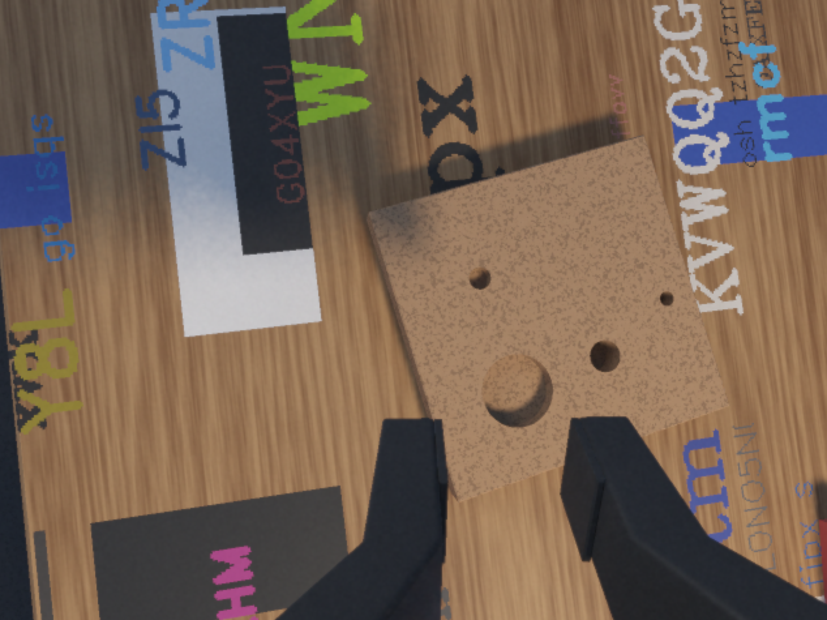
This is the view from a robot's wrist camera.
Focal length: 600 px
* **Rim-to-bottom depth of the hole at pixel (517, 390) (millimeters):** 6
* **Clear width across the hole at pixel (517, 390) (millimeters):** 22
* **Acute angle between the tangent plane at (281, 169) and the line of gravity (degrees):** 90
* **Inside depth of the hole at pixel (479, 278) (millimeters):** 4
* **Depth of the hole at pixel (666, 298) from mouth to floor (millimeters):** 6
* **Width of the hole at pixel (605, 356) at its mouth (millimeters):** 10
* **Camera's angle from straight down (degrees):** 8
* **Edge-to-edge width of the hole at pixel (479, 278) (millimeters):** 7
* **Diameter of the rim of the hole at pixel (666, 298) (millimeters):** 5
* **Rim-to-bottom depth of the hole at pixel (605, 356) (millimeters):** 10
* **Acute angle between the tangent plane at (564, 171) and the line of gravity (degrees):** 90
